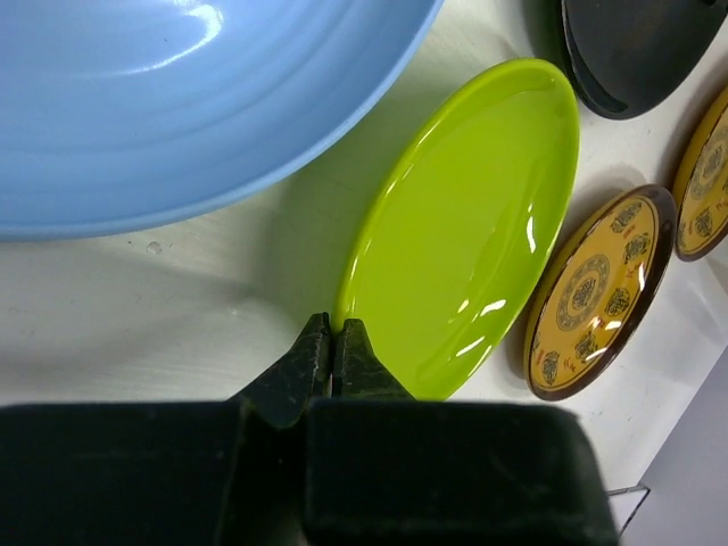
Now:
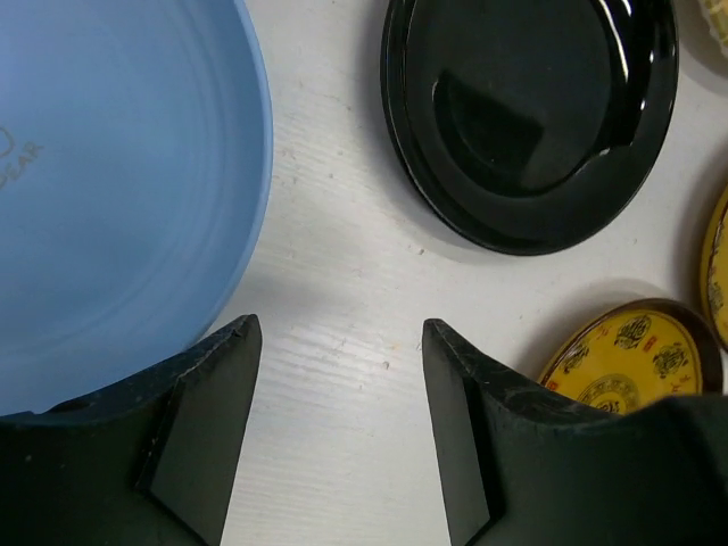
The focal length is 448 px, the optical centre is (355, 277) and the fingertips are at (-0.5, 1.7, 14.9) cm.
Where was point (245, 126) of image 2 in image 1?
out of view
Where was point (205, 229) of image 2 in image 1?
out of view
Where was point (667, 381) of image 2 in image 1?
[626, 267]
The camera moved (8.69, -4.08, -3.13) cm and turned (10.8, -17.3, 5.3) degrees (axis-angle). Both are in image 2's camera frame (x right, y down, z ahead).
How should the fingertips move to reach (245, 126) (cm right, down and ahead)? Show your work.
Same point in image 1: out of view, so can't triangulate
Depth by eye: about 15.2 cm
Right of the camera = (x - centre x) * depth / focal length = (245 - 355) * 15.2 / 448 = -3.7 cm
Down from the camera = (y - centre y) * depth / focal length = (126 - 277) * 15.2 / 448 = -5.1 cm
From the fingertips = (right, down, depth) - fingertips = (-3.7, -5.1, 15.2) - (-0.5, 1.7, 14.9) = (-3.2, -6.8, 0.3) cm
Between the fingers? no
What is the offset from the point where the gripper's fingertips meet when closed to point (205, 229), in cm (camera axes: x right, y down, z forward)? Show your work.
Same point in image 1: out of view, so can't triangulate
Depth by eye: about 16.1 cm
Right of the camera = (x - centre x) * depth / focal length = (205 - 355) * 16.1 / 448 = -5.4 cm
Down from the camera = (y - centre y) * depth / focal length = (229 - 277) * 16.1 / 448 = -1.7 cm
From the fingertips = (right, down, depth) - fingertips = (-5.4, -1.7, 16.1) - (-0.5, 1.7, 14.9) = (-4.9, -3.4, 1.2) cm
Between the fingers? no
